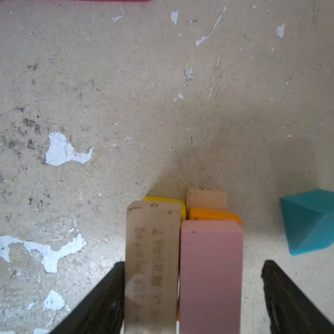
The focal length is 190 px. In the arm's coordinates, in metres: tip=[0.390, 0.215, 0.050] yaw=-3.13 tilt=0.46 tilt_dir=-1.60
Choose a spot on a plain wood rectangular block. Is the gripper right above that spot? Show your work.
Plain wood rectangular block: pixel (152, 261)
Going straight down, the gripper lands at: (191, 273)
Gap right in the picture ~ -0.018 m
Gap up in the picture ~ 0.010 m
Picture right, in the arm's axes = (cos(yaw), sin(yaw)) = (cos(-3.13), sin(-3.13)) = (-1.000, -0.012)
Picture up, in the arm's axes = (-sin(yaw), cos(yaw)) = (0.012, -1.000)
Move = gap right * picture right + gap up * picture up = -0.018 * (-1.000, -0.012) + 0.010 * (0.012, -1.000) = (0.018, -0.010) m
Goal = tip + move = (0.390, 0.215) + (0.018, -0.010) = (0.408, 0.205) m
Length of the move = sqrt(0.018**2 + (-0.010)**2) = 0.021 m
Lined up (within 0.02 m)? 0.021 >= 0.02, so no
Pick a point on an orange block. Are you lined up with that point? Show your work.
Orange block: pixel (213, 215)
Going straight down, the gripper lands at: (191, 273)
Gap right in the picture ~ 0.012 m
Gap up in the picture ~ 0.025 m
Picture right, in the arm's axes = (cos(yaw), sin(yaw)) = (cos(-3.13), sin(-3.13)) = (-1.000, -0.012)
Picture up, in the arm's axes = (-sin(yaw), cos(yaw)) = (0.012, -1.000)
Move = gap right * picture right + gap up * picture up = 0.012 * (-1.000, -0.012) + 0.025 * (0.012, -1.000) = (-0.012, -0.025) m
Goal = tip + move = (0.390, 0.215) + (-0.012, -0.025) = (0.378, 0.190) m
Length of the move = sqrt((-0.012)**2 + (-0.025)**2) = 0.028 m
Lined up (within 0.02 m)? 0.028 >= 0.02, so no
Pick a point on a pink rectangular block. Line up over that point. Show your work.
Pink rectangular block: pixel (210, 261)
Going straight down, the gripper lands at: (191, 273)
Gap right in the picture ~ 0.009 m
Gap up in the picture ~ 0.010 m
Picture right, in the arm's axes = (cos(yaw), sin(yaw)) = (cos(-3.13), sin(-3.13)) = (-1.000, -0.012)
Picture up, in the arm's axes = (-sin(yaw), cos(yaw)) = (0.012, -1.000)
Move = gap right * picture right + gap up * picture up = 0.009 * (-1.000, -0.012) + 0.010 * (0.012, -1.000) = (-0.009, -0.010) m
Goal = tip + move = (0.390, 0.215) + (-0.009, -0.010) = (0.381, 0.205) m
Length of the move = sqrt((-0.009)**2 + (-0.010)**2) = 0.013 m
Lined up already (within 0.02 m)? 0.013 < 0.02, so yes
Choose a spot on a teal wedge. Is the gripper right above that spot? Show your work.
Teal wedge: pixel (318, 223)
Going straight down, the gripper lands at: (191, 273)
Gap right in the picture ~ 0.066 m
Gap up in the picture ~ 0.022 m
Picture right, in the arm's axes = (cos(yaw), sin(yaw)) = (cos(-3.13), sin(-3.13)) = (-1.000, -0.012)
Picture up, in the arm's axes = (-sin(yaw), cos(yaw)) = (0.012, -1.000)
Move = gap right * picture right + gap up * picture up = 0.066 * (-1.000, -0.012) + 0.022 * (0.012, -1.000) = (-0.066, -0.023) m
Goal = tip + move = (0.390, 0.215) + (-0.066, -0.023) = (0.324, 0.192) m
Length of the move = sqrt((-0.066)**2 + (-0.023)**2) = 0.070 m
Lined up (within 0.02 m)? 0.070 >= 0.02, so no
